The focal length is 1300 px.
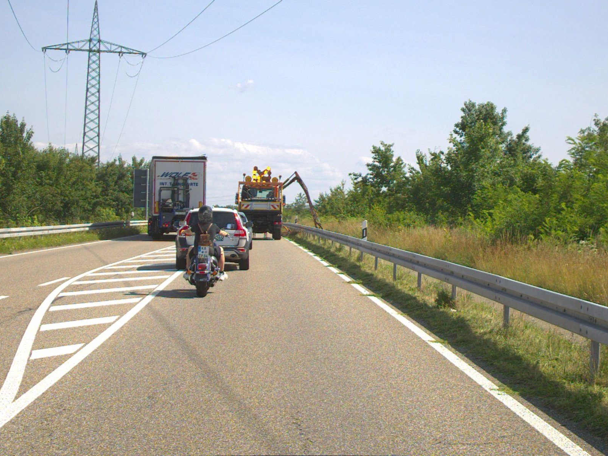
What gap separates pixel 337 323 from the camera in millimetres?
17334

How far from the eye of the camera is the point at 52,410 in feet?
32.2

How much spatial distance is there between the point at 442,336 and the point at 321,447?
24.4 ft

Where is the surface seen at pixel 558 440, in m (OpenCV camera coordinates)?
(1.71, 1.43, 8.82)

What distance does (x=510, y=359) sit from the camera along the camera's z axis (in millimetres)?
13011

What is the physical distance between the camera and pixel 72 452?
8163 millimetres

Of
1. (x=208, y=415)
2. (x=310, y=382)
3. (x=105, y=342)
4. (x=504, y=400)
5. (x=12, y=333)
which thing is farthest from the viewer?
(x=12, y=333)

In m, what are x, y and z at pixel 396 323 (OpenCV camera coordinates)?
(1.24, 1.27, 17.39)

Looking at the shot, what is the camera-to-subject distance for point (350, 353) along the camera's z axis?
13.9 metres

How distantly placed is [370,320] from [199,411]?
832cm

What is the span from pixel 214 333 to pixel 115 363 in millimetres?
3243

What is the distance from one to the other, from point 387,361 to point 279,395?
2.60 metres

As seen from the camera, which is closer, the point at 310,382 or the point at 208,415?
the point at 208,415

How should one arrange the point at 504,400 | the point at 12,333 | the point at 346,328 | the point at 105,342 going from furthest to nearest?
the point at 346,328
the point at 12,333
the point at 105,342
the point at 504,400

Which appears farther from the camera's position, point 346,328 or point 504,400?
point 346,328

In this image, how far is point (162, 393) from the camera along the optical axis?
10739mm

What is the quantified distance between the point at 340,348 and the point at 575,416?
4916mm

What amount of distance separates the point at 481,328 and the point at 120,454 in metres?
8.46

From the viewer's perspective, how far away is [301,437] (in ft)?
28.8

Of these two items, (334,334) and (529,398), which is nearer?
(529,398)

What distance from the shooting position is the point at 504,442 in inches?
338

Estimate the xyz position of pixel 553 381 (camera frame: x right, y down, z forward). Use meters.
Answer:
(2.19, 1.35, 11.51)

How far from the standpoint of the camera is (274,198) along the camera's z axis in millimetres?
66264
